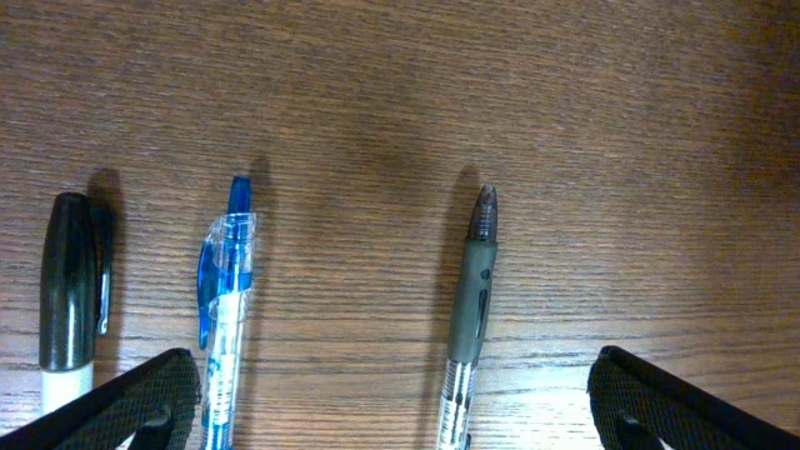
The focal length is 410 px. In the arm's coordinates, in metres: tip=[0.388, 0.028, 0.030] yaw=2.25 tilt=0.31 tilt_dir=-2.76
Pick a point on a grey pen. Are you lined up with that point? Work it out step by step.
Grey pen: at (473, 291)
Spot straight below the gripper: (386, 308)
Offset right in the picture ≈ 0.026 m
Offset up in the picture ≈ 0.008 m
Picture right, in the arm's axes = (cos(yaw), sin(yaw)) = (cos(2.25), sin(2.25)) = (-0.628, 0.778)
Picture up, in the arm's axes = (-sin(yaw), cos(yaw)) = (-0.778, -0.628)
Move = offset right × picture right + offset up × picture up = 0.026 × (-0.628, 0.778) + 0.008 × (-0.778, -0.628) = (-0.023, 0.015) m
New position = tip + move = (0.388, 0.028) + (-0.023, 0.015) = (0.365, 0.043) m
Length of the move = √((-0.023)² + 0.015²) = 0.027 m
Lined up (within 0.02 m)? 0.027 ≥ 0.02, so no
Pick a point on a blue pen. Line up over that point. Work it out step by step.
Blue pen: at (229, 245)
Spot straight below the gripper: (386, 308)
Offset right in the picture ≈ -0.046 m
Offset up in the picture ≈ 0.024 m
Picture right, in the arm's axes = (cos(yaw), sin(yaw)) = (cos(2.25), sin(2.25)) = (-0.628, 0.778)
Picture up, in the arm's axes = (-sin(yaw), cos(yaw)) = (-0.778, -0.628)
Move = offset right × picture right + offset up × picture up = -0.046 × (-0.628, 0.778) + 0.024 × (-0.778, -0.628) = (0.010, -0.051) m
New position = tip + move = (0.388, 0.028) + (0.010, -0.051) = (0.398, -0.023) m
Length of the move = √(0.010² + (-0.051)²) = 0.052 m
Lined up already (within 0.02 m)? 0.052 ≥ 0.02, so no
